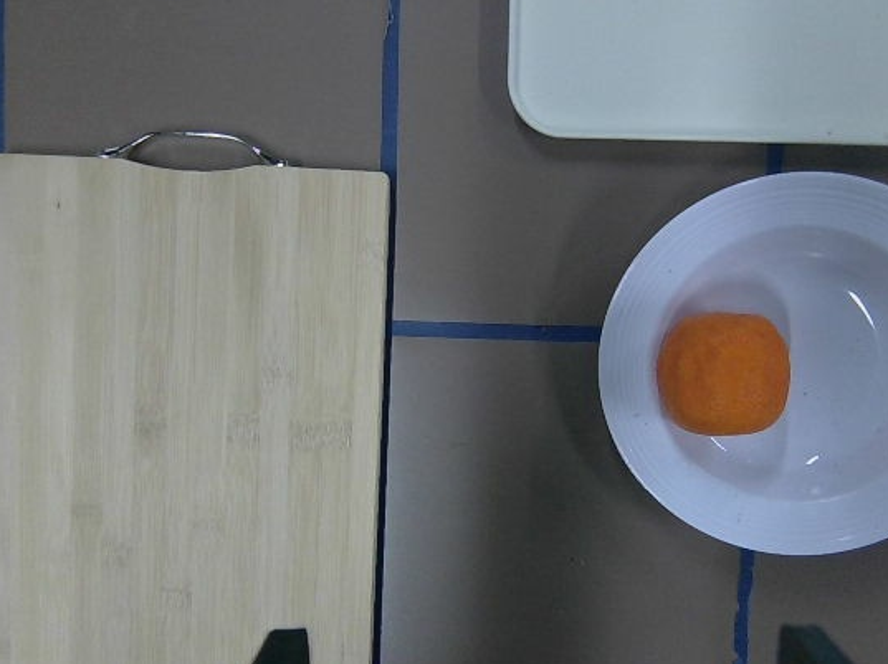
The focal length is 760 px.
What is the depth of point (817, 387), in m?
0.486
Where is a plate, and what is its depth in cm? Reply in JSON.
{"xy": [868, 304], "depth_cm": 48.0}
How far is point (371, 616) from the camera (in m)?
0.485
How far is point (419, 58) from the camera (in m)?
0.468
